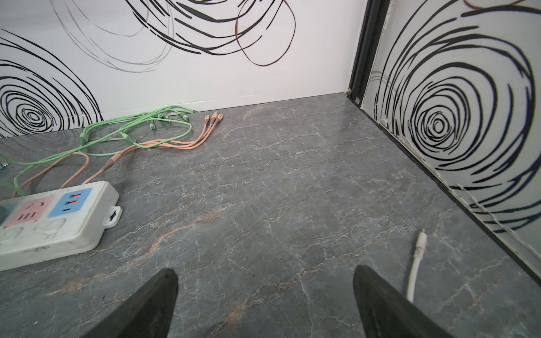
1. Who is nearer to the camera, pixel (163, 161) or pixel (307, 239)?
Pixel (307, 239).
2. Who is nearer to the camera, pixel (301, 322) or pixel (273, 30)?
Pixel (301, 322).
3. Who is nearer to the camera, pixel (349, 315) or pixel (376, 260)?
Pixel (349, 315).
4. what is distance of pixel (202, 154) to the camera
31.6 centimetres.
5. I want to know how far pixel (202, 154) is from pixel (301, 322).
25.2 centimetres.
